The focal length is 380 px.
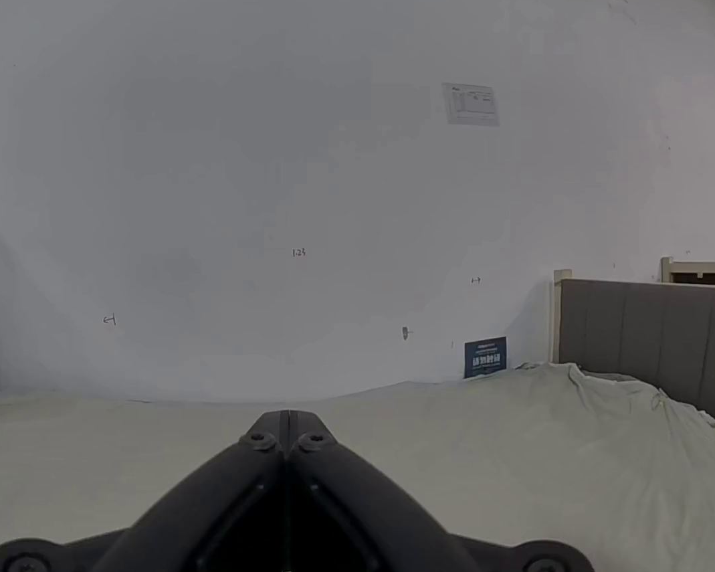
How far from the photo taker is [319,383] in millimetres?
1212

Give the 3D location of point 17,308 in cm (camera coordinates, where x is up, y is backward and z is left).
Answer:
(-11.6, -97.5, 119.2)

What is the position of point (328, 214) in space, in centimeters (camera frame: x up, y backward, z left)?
(22.7, -118.6, 9.1)

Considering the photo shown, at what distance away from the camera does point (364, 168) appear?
47.31 inches

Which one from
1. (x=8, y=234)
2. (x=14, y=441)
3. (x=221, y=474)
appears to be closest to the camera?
(x=221, y=474)

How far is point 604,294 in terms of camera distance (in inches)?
41.40

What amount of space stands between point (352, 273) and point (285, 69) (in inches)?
28.68

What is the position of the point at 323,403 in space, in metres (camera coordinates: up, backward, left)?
(-0.358, -1.123, 0.095)

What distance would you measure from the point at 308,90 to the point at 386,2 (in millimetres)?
519

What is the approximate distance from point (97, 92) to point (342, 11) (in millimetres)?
942

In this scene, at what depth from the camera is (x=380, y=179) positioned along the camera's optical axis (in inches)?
47.83

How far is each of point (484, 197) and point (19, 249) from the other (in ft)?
5.536

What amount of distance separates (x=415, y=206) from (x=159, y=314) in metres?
0.911

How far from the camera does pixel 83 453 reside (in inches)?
25.47

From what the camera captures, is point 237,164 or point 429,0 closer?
point 237,164

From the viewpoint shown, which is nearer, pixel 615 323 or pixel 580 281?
pixel 615 323

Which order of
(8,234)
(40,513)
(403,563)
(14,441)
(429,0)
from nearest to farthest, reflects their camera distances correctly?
(403,563) < (40,513) < (14,441) < (8,234) < (429,0)

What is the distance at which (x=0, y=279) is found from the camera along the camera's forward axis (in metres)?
0.951

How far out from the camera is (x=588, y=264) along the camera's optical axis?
1.426 metres

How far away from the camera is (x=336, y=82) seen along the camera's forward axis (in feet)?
3.809

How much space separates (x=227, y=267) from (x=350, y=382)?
0.546 m

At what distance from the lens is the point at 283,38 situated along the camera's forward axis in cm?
111.0

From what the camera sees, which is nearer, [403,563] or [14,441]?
[403,563]
